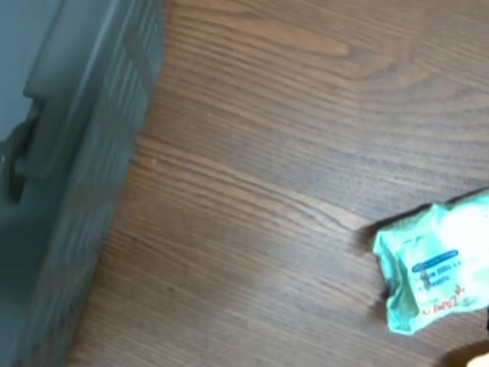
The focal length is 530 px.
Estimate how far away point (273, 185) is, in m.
0.399
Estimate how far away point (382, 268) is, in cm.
37.3
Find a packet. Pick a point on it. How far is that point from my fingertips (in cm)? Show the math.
Where the fingertips would meet: at (229, 295), depth ≈ 9.5 cm
Packet: at (449, 250), depth ≈ 36.6 cm
Ahead = object depth - fingertip depth = 36.6 - 9.5 = 27.1 cm
Right of the fingertips ≈ 15.0 cm
Down from the fingertips ≈ 6.5 cm
Straight-line distance = √(ahead² + right² + down²) = √(27.1² + 15.0² + 6.5²) = 31.6 cm
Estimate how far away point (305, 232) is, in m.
0.393
